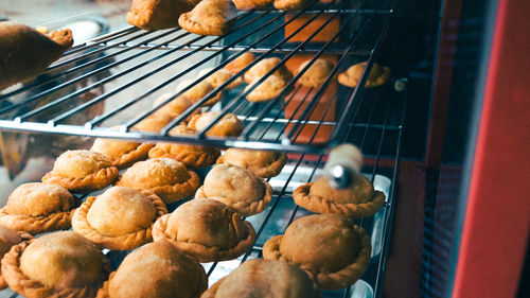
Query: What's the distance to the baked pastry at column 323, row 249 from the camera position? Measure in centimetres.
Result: Close to 56.4 cm.
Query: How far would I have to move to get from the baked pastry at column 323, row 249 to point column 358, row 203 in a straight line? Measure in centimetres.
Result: Roughly 11.9 cm.
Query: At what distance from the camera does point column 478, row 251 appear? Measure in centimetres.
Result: The depth is 39.4 cm.
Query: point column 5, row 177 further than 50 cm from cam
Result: yes
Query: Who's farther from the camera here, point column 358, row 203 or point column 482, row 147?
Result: Farther: point column 358, row 203
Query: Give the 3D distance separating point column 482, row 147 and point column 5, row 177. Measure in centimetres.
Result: It comes to 58.5 cm.
